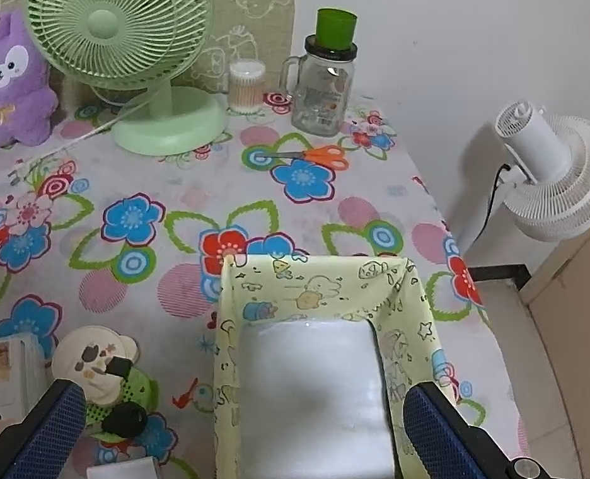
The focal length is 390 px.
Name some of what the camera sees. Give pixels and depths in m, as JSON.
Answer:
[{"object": "yellow-green box", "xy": [309, 285], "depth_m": 0.314}]

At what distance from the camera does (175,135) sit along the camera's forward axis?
0.510 m

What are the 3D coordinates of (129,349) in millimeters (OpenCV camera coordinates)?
(-145, 96, 311)

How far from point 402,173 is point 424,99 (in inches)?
11.23

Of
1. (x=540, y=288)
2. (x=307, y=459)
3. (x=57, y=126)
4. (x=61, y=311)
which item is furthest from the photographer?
(x=540, y=288)

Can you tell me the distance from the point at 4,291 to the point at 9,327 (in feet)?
0.174

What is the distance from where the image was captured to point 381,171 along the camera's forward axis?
54.5 cm

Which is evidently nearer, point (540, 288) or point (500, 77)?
point (500, 77)

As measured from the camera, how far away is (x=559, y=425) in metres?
1.053

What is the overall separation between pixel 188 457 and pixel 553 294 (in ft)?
4.655

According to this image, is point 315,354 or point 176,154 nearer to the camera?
point 315,354

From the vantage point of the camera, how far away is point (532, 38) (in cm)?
63.1

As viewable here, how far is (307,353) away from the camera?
34.2 cm

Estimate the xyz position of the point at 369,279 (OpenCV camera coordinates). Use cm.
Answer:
(6.2, 3.2, 31.8)

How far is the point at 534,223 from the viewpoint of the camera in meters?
0.675

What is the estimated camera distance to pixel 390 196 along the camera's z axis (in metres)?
0.511

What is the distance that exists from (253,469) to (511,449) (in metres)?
0.262

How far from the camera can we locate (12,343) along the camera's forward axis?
0.847 feet
